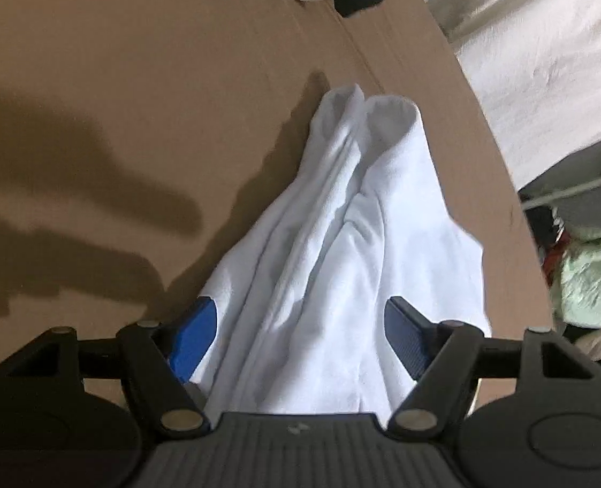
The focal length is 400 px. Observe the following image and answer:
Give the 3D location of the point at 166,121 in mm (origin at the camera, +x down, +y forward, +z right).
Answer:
(-59, 179, -65)

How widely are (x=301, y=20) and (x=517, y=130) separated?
709mm

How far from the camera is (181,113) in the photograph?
187mm

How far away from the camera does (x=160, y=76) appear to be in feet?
0.591

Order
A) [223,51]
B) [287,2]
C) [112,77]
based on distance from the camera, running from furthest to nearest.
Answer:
[287,2], [223,51], [112,77]

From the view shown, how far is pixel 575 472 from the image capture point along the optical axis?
0.145 ft

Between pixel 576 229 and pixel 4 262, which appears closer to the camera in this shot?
pixel 4 262

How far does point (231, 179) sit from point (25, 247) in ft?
0.365

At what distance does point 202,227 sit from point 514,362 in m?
0.144

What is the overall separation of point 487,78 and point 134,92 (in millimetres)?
796

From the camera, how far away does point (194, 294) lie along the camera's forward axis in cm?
17.4

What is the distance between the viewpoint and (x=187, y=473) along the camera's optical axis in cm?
5.2

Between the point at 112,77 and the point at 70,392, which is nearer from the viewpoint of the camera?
the point at 70,392

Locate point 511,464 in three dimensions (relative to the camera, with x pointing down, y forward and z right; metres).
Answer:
(0.035, 0.050, 0.033)

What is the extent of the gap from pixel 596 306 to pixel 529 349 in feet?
4.658

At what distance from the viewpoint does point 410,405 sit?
0.227ft

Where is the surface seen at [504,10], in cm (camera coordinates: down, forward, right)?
(-47.1, 63.6, 42.0)

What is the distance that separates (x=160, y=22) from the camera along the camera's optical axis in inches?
7.28

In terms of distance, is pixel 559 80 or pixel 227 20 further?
pixel 559 80

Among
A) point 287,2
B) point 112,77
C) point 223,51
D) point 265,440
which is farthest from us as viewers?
point 287,2

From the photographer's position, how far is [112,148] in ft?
0.507

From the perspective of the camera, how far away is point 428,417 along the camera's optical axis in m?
0.065

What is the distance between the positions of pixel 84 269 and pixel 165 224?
0.144 feet
